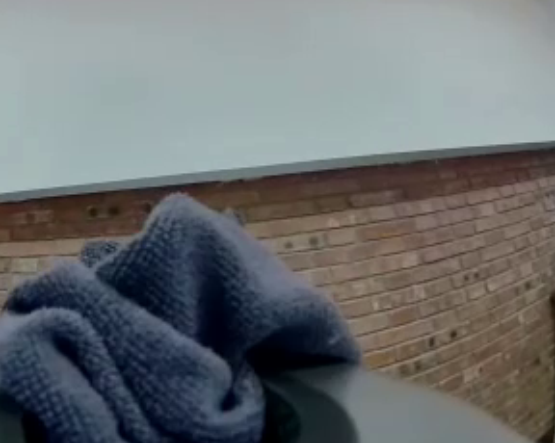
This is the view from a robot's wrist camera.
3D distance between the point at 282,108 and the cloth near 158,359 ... 0.972 metres
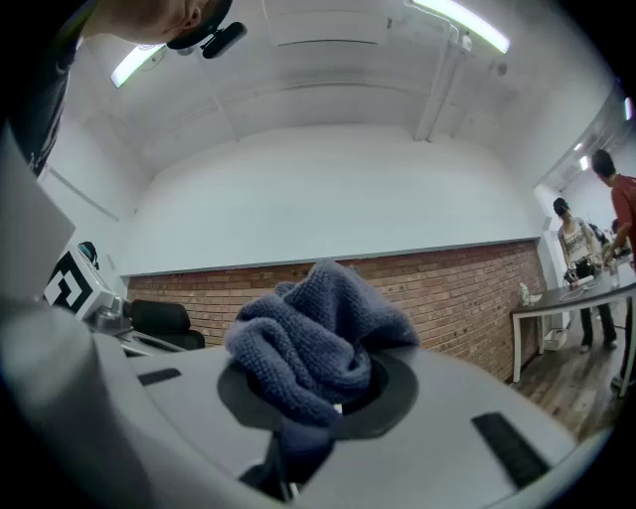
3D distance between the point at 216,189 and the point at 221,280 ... 0.898 metres
